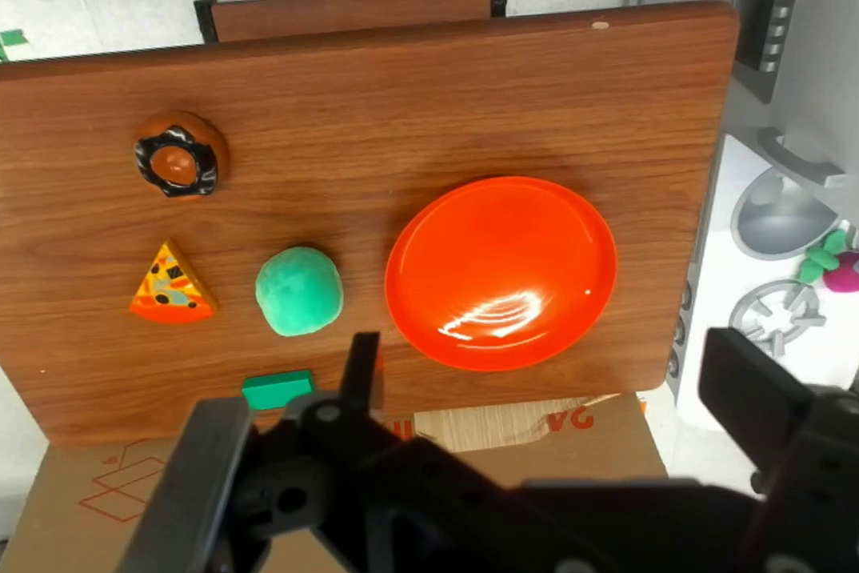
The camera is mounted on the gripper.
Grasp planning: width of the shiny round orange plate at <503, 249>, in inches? 7 in or so.
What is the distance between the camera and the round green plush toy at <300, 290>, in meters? The camera is 0.41 m from the round green plush toy at <300, 290>.
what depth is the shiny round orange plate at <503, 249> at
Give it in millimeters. The shiny round orange plate at <503, 249> sits about 463 mm away.
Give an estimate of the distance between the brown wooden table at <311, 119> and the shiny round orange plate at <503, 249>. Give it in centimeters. approx 17 cm
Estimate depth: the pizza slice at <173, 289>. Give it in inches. The pizza slice at <173, 289> sits about 18 in away.
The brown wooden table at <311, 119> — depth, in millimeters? 396 mm.
